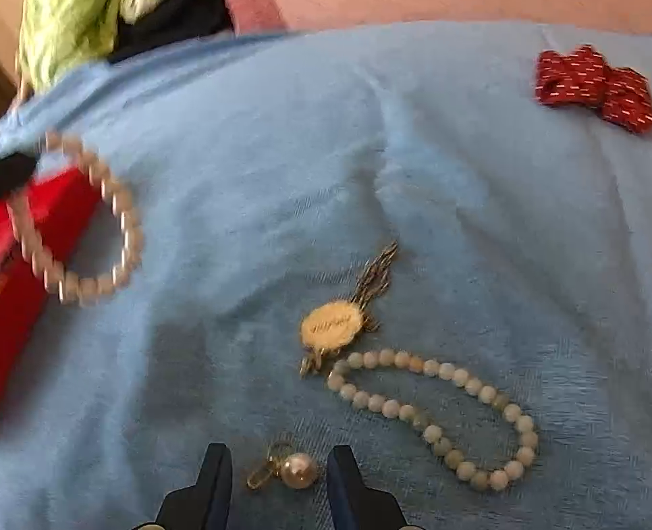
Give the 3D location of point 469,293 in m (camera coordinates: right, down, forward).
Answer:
(0.057, 0.009, 0.159)

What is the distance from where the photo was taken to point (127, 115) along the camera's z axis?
447mm

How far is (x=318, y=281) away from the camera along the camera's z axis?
18.3 centimetres

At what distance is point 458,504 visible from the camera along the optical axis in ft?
0.344

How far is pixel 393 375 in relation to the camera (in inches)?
5.59

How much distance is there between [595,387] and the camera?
0.118 metres

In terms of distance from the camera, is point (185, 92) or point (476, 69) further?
point (185, 92)

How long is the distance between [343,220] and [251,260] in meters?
0.050

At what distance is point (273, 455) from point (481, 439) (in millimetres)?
70

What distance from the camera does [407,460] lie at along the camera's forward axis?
4.67 inches

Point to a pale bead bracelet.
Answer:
[439, 417]

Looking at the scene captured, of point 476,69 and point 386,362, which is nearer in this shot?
point 386,362

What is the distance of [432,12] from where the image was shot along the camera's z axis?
463mm

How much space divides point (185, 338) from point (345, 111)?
0.203 metres

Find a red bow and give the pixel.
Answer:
(594,86)

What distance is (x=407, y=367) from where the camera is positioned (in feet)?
0.467

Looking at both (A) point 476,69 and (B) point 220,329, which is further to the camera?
(A) point 476,69

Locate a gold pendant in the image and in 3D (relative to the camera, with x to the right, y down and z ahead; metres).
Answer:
[335, 323], at (0.004, 0.023, 0.161)

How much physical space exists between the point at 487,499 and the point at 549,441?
28 mm

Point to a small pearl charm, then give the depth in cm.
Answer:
(291, 469), 11.6 cm

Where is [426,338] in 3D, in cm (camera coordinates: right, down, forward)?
(3.8, 2.6, 15.0)
